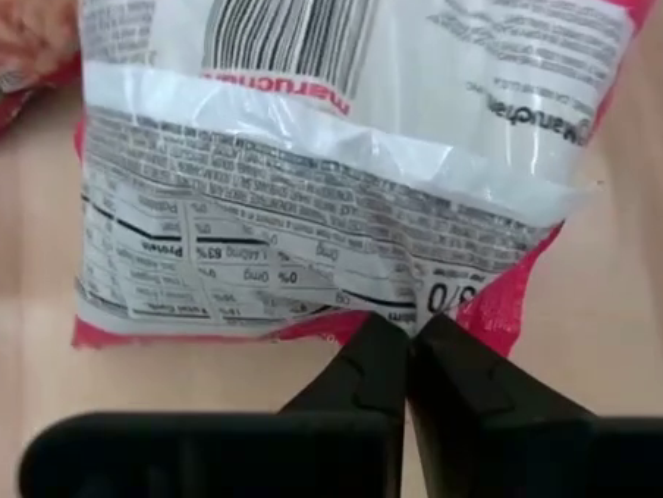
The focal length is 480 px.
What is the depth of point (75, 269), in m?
0.145
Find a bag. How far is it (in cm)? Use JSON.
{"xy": [343, 113], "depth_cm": 8.5}
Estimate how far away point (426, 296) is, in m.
0.095
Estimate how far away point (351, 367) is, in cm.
7.0
